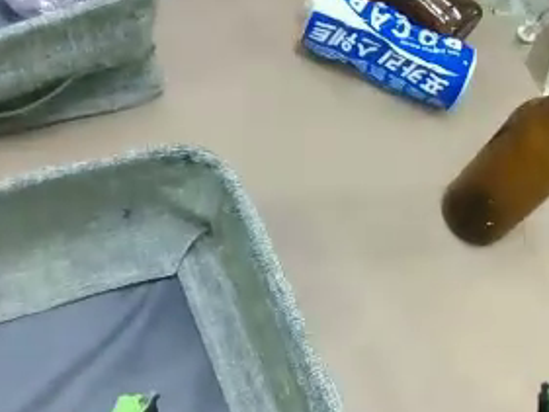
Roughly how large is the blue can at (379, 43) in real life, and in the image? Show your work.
True size ≈ 12.5 cm
Edges: (307, 8), (465, 85)
Apparent size = √((465 − 307)² + (85 − 8)²) = 176 px
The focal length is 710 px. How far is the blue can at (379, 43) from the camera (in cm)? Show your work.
Depth = focal length × true size ÷ apparent size = 710 × 12.5 ÷ 176 = 50.4 cm
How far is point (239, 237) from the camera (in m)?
0.365
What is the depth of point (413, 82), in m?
0.506
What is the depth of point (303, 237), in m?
0.450
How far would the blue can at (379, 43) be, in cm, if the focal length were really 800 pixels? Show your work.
Depth = focal length × true size ÷ apparent size = 800 × 12.5 ÷ 176 = 56.8 cm
